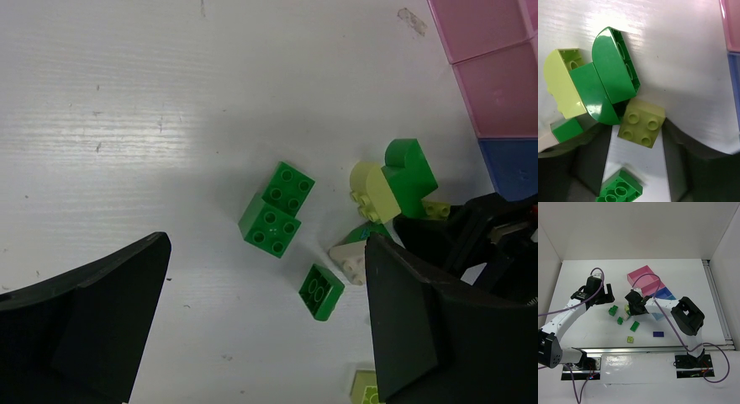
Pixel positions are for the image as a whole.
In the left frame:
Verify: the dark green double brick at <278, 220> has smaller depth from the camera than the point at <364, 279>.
yes
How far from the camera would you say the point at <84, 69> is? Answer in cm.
It's roughly 23.8cm from the lens.
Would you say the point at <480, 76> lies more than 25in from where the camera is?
no
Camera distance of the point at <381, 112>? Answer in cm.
I'd estimate 28.7cm.
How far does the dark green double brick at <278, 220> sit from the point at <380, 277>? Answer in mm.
Straight line: 123mm.
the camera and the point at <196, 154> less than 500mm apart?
yes
